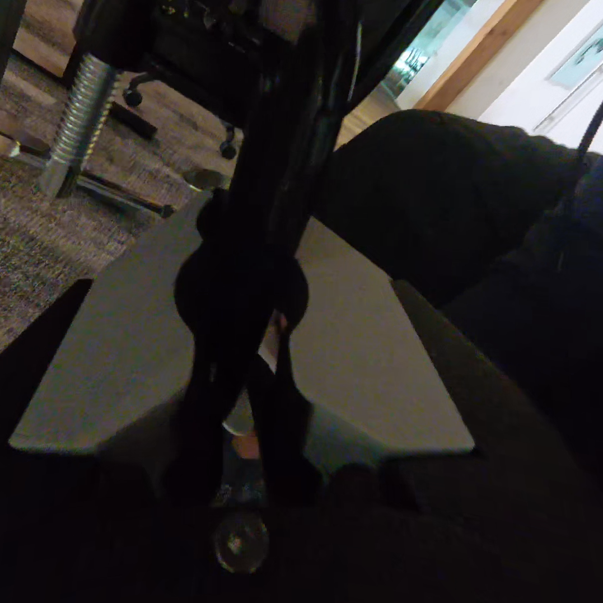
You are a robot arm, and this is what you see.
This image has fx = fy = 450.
Which is farther away in this picture, the point at x=183, y=45 or the point at x=406, y=337?
[A] the point at x=406, y=337
[B] the point at x=183, y=45

B

Distance from the point at x=183, y=45 to the point at x=398, y=10?
[A] 1.4 in
[B] 2.3 in
[C] 0.8 in
[D] 0.5 in

B

Depth check: is the point at x=398, y=10 in front of the point at x=531, y=107 from the camera's point of view?
[A] No
[B] Yes

B

I want to know how far the point at x=531, y=107 is from the point at x=406, y=337.
[A] 111.7 in
[B] 203.7 in
[C] 371.5 in

B

Which object, the point at x=401, y=166 or the point at x=306, y=270, has more distance to the camera?
[A] the point at x=306, y=270
[B] the point at x=401, y=166

B

What depth would a depth sensor at the camera report for the point at x=289, y=349?
[A] 3.2 in
[B] 4.8 in

A

